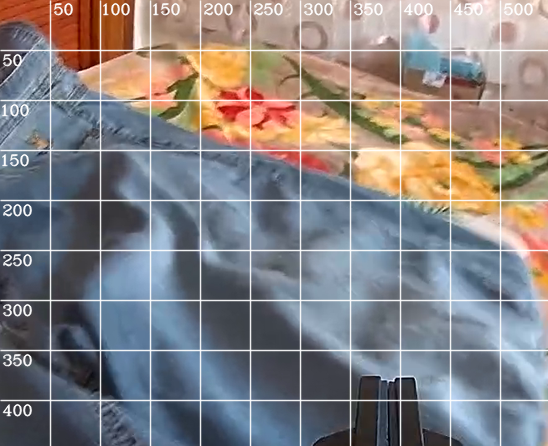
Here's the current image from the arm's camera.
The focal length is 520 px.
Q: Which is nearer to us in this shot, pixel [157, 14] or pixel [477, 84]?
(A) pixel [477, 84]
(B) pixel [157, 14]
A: A
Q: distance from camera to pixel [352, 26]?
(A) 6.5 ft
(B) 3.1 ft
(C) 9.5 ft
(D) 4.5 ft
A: A
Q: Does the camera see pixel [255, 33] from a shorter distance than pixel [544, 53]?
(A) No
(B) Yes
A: A
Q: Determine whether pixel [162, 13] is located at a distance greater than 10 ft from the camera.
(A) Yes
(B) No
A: B
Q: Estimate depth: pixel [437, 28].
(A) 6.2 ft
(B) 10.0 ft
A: A
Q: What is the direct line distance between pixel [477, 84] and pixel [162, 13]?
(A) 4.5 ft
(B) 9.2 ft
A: A
